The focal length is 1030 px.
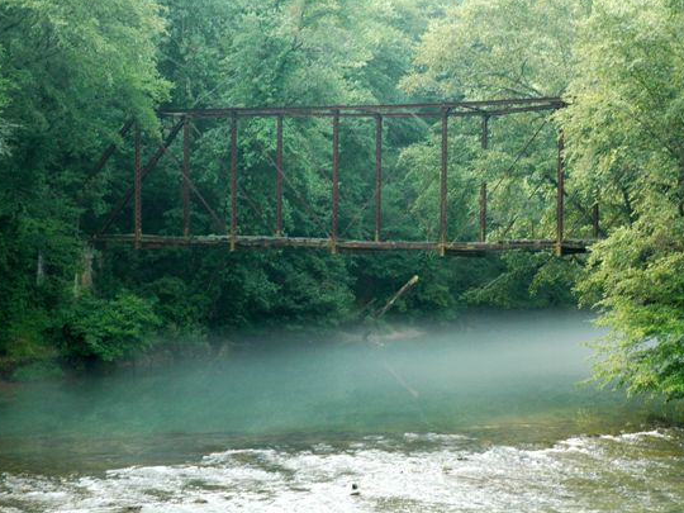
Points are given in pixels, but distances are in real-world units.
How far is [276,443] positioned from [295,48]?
2014cm

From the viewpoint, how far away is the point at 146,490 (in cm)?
1412

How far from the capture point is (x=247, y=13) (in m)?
36.4

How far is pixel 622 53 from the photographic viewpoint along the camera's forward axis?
59.6 feet

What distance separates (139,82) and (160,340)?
8.06 metres

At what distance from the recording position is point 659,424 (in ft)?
62.5

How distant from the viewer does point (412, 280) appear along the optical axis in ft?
127

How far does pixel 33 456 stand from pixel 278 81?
20165 millimetres

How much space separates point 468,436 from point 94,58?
1404 cm

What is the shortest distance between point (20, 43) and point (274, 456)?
14.1m

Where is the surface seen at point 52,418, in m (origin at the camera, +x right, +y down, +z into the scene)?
(-6.12, 3.43, 22.00)

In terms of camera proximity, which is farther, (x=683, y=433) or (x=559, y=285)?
(x=559, y=285)

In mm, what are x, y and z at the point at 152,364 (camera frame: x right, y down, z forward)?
(-5808, 3304, 31836)

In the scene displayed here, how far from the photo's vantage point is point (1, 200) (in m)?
27.0

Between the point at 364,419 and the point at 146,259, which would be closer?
the point at 364,419

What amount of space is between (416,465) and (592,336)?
95.5 feet

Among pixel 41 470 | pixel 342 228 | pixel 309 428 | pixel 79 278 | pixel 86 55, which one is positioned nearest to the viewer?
pixel 41 470

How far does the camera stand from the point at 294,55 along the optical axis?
34.8 meters

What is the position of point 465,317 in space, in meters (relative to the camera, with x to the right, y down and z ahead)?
(5.59, 2.75, 46.60)

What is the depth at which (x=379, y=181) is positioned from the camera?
31198mm

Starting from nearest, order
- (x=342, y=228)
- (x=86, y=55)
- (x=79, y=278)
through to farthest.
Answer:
(x=86, y=55) < (x=79, y=278) < (x=342, y=228)

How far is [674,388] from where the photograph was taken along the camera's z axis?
17485 millimetres
